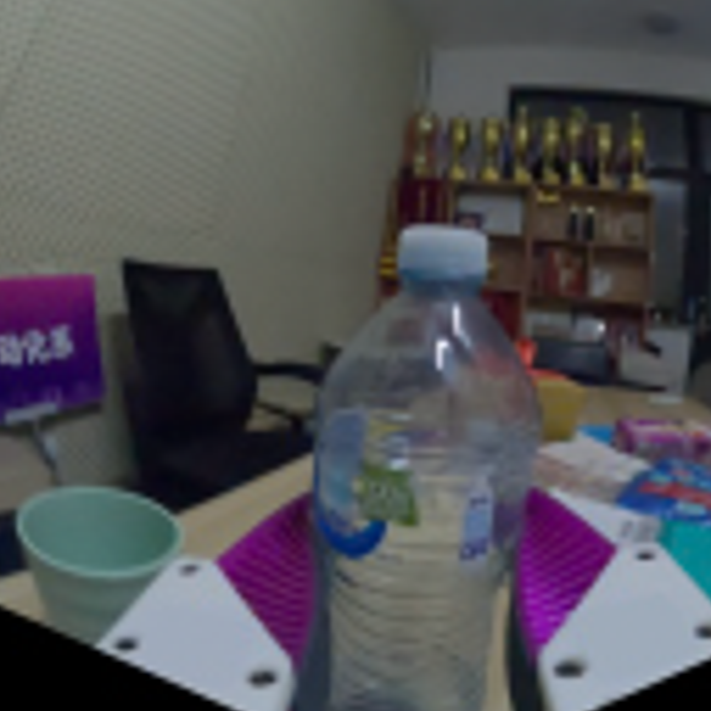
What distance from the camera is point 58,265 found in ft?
4.41

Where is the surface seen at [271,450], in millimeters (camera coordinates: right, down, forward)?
(-272, 306, 1535)

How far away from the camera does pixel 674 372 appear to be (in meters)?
2.81

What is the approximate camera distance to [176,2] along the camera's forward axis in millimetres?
1383

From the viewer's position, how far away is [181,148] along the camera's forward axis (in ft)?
5.48

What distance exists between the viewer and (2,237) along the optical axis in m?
1.13

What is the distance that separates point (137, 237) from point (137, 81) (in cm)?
56.3

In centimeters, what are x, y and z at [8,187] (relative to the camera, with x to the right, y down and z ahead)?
(-105.6, -44.1, 110.2)

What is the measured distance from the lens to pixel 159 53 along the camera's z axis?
1422 millimetres

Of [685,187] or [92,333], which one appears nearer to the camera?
[92,333]

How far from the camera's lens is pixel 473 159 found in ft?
10.25

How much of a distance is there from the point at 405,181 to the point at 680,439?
295.5cm

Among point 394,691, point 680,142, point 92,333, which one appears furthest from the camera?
point 680,142

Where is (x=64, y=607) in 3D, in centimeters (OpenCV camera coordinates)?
(-12.6, 11.0, 15.5)

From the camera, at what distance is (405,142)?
3296mm

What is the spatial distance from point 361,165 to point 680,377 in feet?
8.42

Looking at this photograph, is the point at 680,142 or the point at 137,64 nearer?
the point at 137,64

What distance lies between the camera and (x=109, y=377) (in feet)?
5.27

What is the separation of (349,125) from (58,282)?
1.94 meters

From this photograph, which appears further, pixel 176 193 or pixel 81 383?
pixel 176 193

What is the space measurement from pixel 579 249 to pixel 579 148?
0.70 metres

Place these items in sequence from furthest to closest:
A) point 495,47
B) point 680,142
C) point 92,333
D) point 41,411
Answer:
point 495,47 > point 680,142 > point 92,333 > point 41,411

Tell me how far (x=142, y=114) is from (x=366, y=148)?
1666 millimetres
